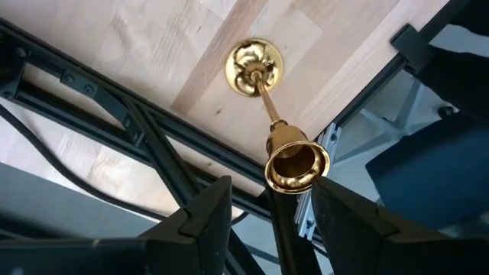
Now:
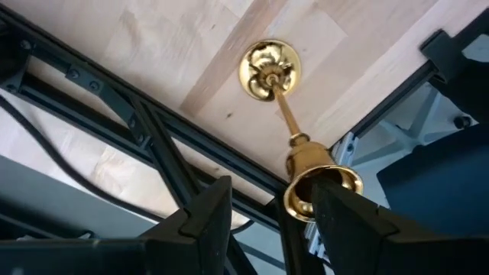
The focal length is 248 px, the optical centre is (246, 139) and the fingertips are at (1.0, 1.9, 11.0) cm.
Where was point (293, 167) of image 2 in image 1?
[271, 148]
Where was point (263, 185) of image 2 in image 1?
[254, 177]
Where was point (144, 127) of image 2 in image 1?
[138, 125]
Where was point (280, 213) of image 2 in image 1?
[271, 203]
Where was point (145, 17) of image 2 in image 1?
[134, 22]
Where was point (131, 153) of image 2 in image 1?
[127, 152]
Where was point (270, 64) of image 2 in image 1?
[253, 61]
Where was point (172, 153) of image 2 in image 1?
[168, 151]
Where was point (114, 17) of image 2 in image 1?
[104, 24]
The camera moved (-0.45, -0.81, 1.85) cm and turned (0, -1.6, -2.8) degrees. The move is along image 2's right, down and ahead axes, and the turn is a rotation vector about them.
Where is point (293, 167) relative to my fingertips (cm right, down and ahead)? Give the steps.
Match in image 1: (271, 148)
Lens distortion: small
Corrected for the turn = (271, 148) rotated by (0, 1.6, 2.8) degrees = (278, 149)
Disparity in y = 149 − 167 = -18 px
Pixels from centre = 149 − 139 = 10 px
Depth = (focal length × move down − pixels from centre × move ahead) / disparity = (248 × (-0.81) − 10 × 1.85) / (-18) = (-200.88 − 18.5) / (-18) = -219.38 / (-18) = 12.2 cm
Right of the camera = (x − centre x) × depth / focal length = (293 − 246) × 12.2 / 248 = 2.3 cm
Down from the camera = (y − centre y) × depth / focal length = (167 − 139) × 12.2 / 248 = 1.4 cm
From the fingertips = (right, down, depth) − fingertips = (2.3, 1.4, 12.2) − (1.0, 1.9, 11.0) = (1.3, -0.5, 1.2) cm
Between the fingers? maybe
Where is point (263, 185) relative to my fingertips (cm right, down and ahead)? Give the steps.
Match in image 1: (254, 177)
Lens distortion: small
Corrected for the turn = (254, 177) rotated by (0, 1.6, 2.8) degrees = (259, 178)
Disparity in y = 178 − 185 = -7 px, too small to triangulate
Depth by eye ≈ 34.7 cm
Right of the camera ≈ 2.3 cm
Down from the camera ≈ 6.3 cm
From the fingertips = (right, down, depth) − fingertips = (2.3, 6.3, 34.7) − (1.0, 1.9, 11.0) = (1.3, 4.4, 23.7) cm
Between the fingers? no
